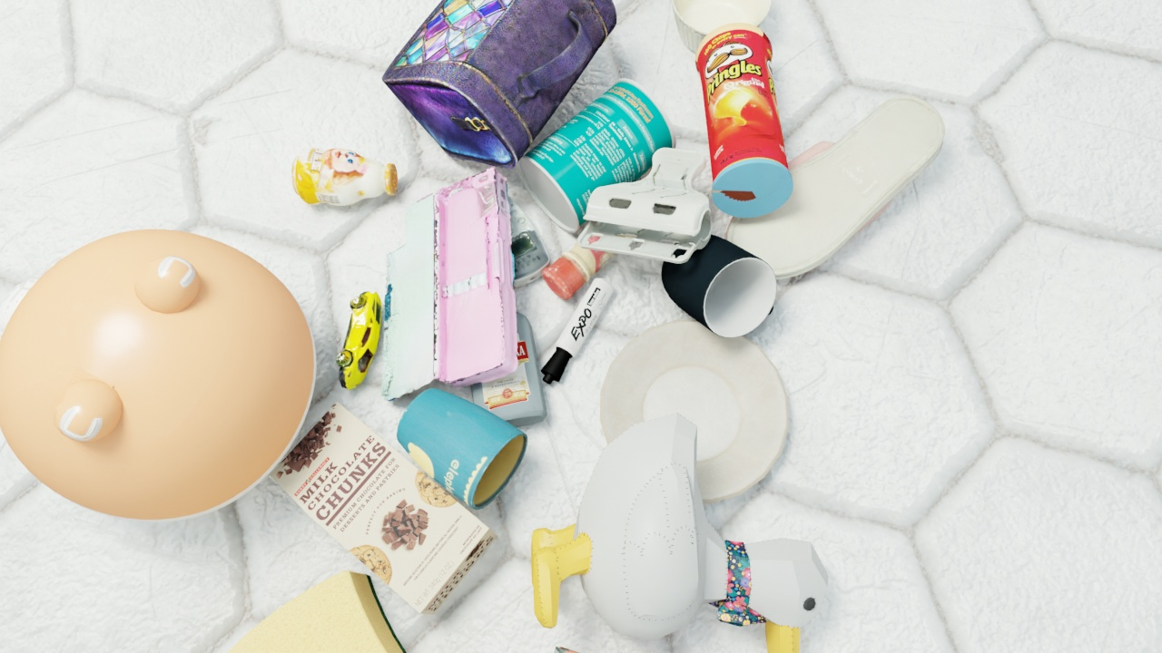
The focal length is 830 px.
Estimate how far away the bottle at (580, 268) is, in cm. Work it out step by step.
Edge pixels: (558, 296), (606, 252)
Real size across the view ≈ 7.0 cm
Apparent size = sqrt((606 - 558)^2 + (296 - 252)^2) = 65 px
Depth = focal length * real size / apparent size = 830 * 7.0 / 65 = 89.4 cm
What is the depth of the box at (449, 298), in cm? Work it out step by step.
Edge pixels: (464, 178), (468, 385)
Real size across the view ≈ 21.5 cm
Apparent size = sqrt((468 - 464)^2 + (385 - 178)^2) = 207 px
Depth = focal length * real size / apparent size = 830 * 21.5 / 207 = 86.2 cm
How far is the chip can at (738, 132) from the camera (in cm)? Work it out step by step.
Edge pixels: (733, 25), (756, 217)
Real size across the view ≈ 20.8 cm
Apparent size = sqrt((756 - 733)^2 + (217 - 25)^2) = 193 px
Depth = focal length * real size / apparent size = 830 * 20.8 / 193 = 89.5 cm
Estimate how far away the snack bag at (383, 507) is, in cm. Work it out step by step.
Edge pixels: (300, 441), (470, 588)
Real size across the view ≈ 21.5 cm
Apparent size = sqrt((470 - 300)^2 + (588 - 441)^2) = 225 px
Depth = focal length * real size / apparent size = 830 * 21.5 / 225 = 79.3 cm
